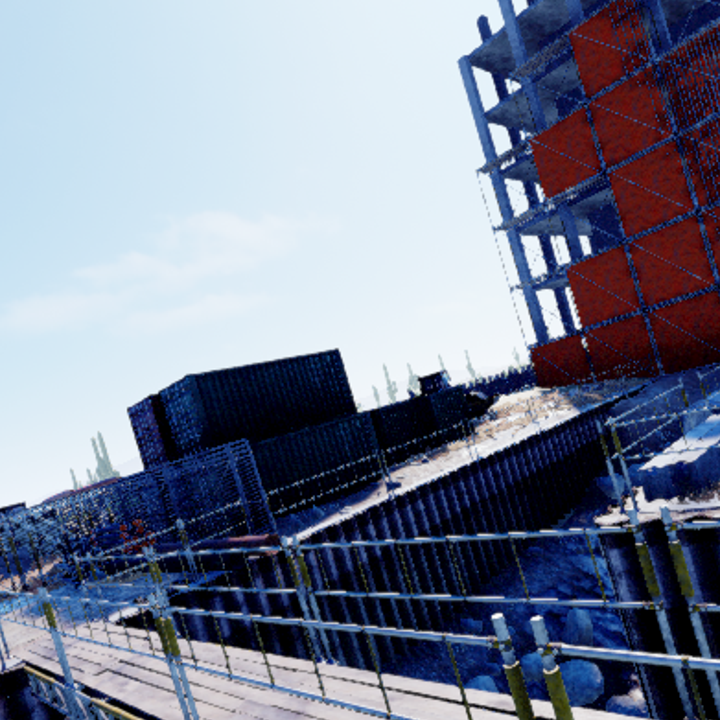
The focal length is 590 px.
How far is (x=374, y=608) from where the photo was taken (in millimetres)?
14851

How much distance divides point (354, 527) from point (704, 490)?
9.20 m

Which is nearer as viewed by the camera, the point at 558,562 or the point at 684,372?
the point at 558,562

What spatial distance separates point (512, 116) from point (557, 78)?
4379 mm

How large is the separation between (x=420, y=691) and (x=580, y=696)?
11.5 m

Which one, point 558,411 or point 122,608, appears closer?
point 122,608

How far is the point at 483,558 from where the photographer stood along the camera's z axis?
17.8 meters

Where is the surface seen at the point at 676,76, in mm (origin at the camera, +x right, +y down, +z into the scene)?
(16056, -14145, 29477)

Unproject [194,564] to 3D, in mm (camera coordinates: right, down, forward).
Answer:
(-3527, 4486, 12869)

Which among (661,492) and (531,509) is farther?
(531,509)

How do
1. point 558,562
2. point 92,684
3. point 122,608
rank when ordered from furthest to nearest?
point 558,562, point 122,608, point 92,684

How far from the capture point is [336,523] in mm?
15147

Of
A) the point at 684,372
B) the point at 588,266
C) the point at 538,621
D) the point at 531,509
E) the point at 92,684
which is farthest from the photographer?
the point at 588,266

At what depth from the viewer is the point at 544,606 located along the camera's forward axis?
16.6 m

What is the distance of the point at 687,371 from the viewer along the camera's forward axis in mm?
29648

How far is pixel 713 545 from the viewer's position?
22.7 feet

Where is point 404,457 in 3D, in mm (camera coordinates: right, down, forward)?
(1981, 4238, 24728)

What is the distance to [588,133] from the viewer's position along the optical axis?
33198 mm

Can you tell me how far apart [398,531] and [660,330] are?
22838mm

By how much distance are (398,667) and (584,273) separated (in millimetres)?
26676

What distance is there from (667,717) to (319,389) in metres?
16.0

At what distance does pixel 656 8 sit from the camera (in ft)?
104

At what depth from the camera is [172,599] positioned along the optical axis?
39.4ft
